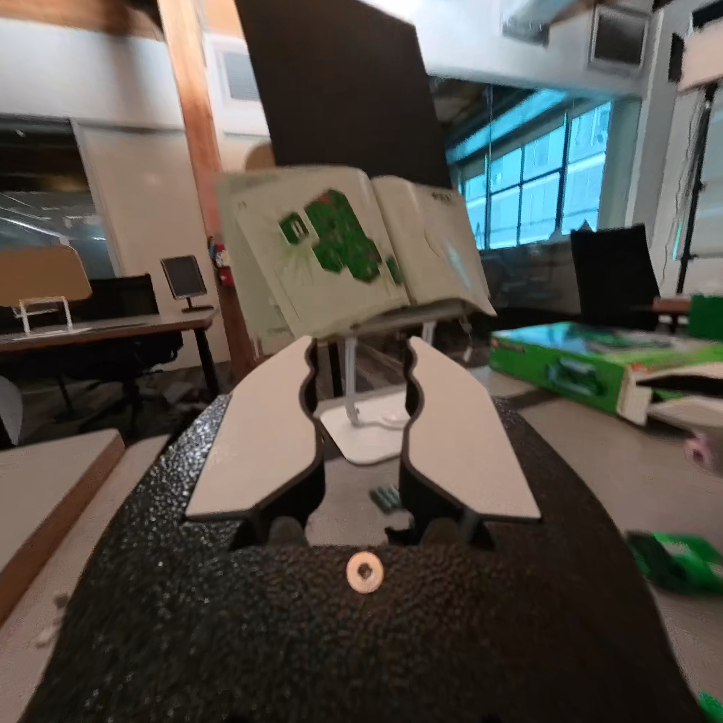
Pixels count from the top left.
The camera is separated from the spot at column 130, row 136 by 283 cm.
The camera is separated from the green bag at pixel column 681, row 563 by 20 cm.
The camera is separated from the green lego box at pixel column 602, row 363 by 43 cm.
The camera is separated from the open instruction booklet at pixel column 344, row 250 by 35 cm.
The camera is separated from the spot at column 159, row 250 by 314 cm.
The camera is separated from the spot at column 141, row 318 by 181 cm.
